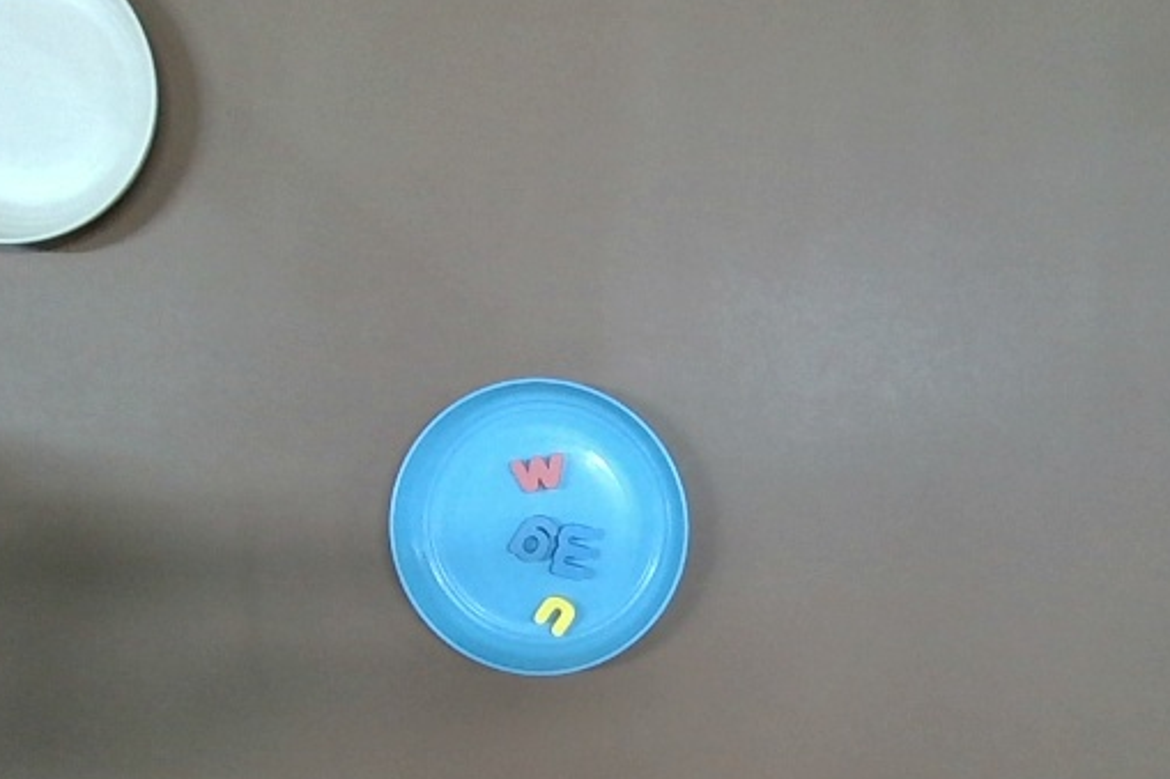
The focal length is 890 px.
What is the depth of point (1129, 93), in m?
0.59
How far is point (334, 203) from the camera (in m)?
0.60
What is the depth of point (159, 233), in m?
0.60
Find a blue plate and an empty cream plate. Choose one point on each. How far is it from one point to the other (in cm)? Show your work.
Blue plate: pixel (449, 564), depth ≈ 60.8 cm
Empty cream plate: pixel (35, 90), depth ≈ 58.4 cm
Difference in the image plane ≈ 41.5 cm
Depth difference = 60.8 - 58.4 = 2.4 cm
Straight-line distance = √(difference in the image plane² + depth difference²) = √(41.5² + 2.4²) = 41.6 cm
